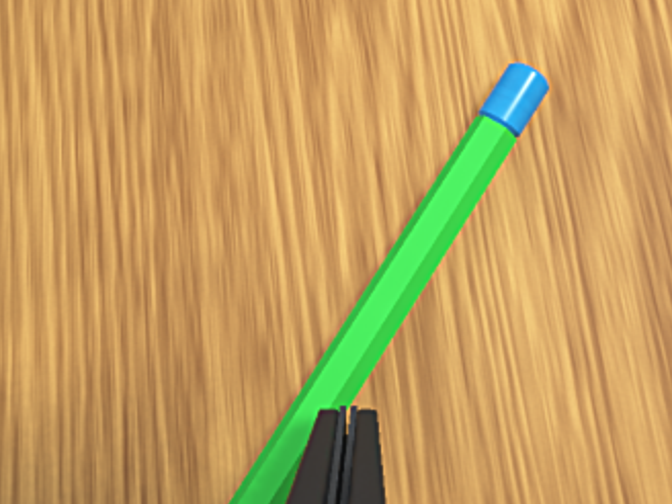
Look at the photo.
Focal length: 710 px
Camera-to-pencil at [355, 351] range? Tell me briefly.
5.9 in, roughly.
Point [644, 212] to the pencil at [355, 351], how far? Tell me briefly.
approx 2.7 in
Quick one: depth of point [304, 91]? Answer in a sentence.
It's 6.7 in away.
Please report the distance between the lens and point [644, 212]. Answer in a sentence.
That's 5.8 in.
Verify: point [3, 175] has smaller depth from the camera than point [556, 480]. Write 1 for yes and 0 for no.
0
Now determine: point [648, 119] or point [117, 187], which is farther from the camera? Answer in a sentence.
I think point [117, 187].
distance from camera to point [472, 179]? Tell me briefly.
Estimated at 5.8 in.
